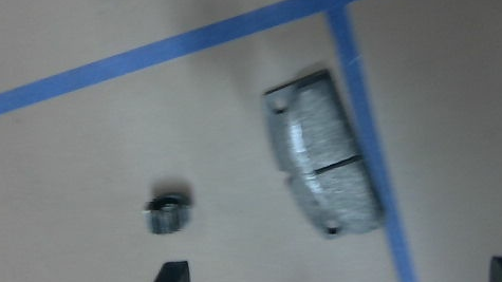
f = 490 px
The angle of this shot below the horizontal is 63 degrees.
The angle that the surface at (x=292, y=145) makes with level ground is 15 degrees.
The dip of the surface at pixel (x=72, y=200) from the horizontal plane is 0 degrees.
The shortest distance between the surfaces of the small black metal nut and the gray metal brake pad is 0.052 m.
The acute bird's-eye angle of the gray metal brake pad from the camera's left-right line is 66 degrees.
